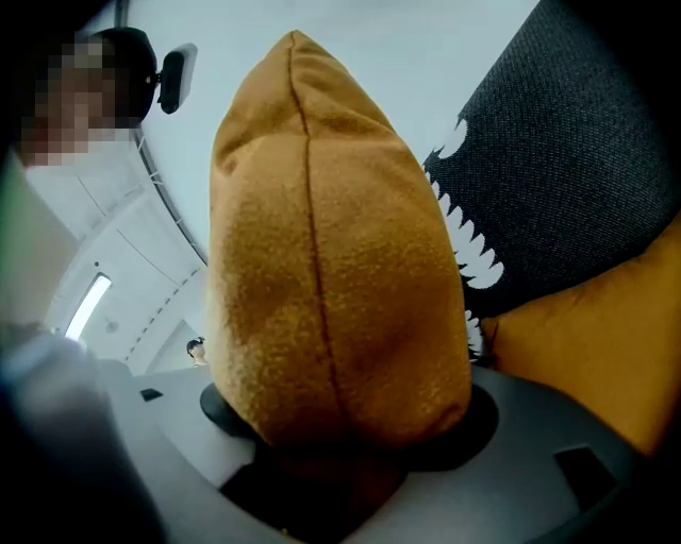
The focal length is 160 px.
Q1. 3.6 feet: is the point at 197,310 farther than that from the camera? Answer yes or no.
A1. Yes

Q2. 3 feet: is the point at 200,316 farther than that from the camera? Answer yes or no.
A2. Yes

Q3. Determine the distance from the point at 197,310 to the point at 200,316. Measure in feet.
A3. 0.4 feet

